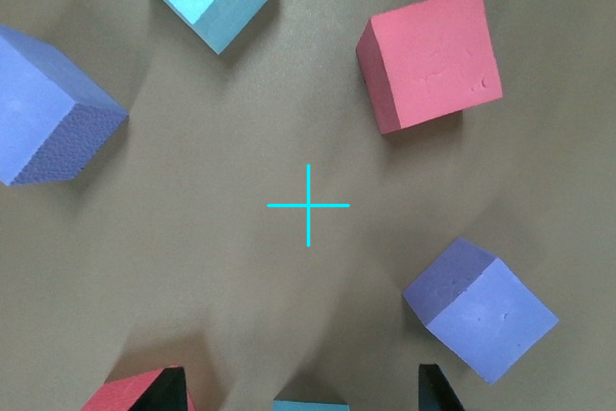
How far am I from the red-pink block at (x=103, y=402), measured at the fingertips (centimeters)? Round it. Close to 18 cm.
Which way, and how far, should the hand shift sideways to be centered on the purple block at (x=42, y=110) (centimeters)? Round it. I'd say 14 cm left.
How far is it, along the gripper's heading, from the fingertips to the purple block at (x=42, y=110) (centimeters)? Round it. That'd be 5 cm.
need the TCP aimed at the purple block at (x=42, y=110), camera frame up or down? Up, in its own frame.
